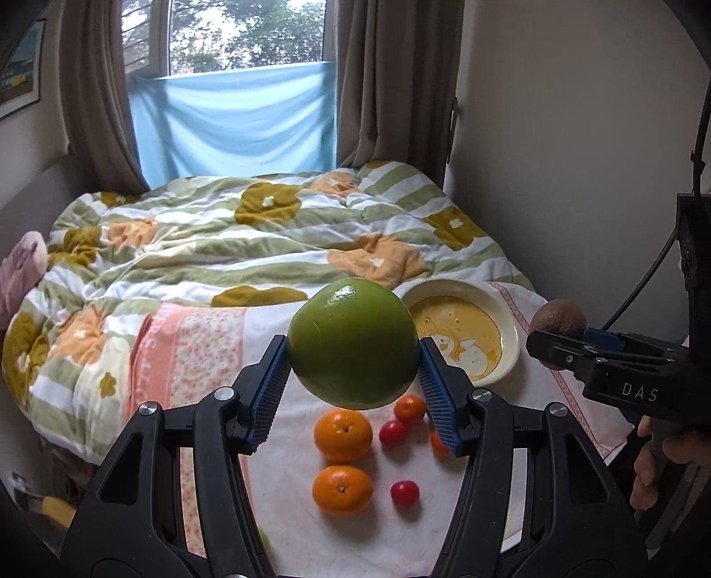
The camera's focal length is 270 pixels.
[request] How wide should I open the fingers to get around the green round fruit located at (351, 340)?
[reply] I'd put it at 0.050m.
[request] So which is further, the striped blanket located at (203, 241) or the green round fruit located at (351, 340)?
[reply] Farther: the striped blanket
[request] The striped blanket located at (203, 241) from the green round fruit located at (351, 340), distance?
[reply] approx 0.850m
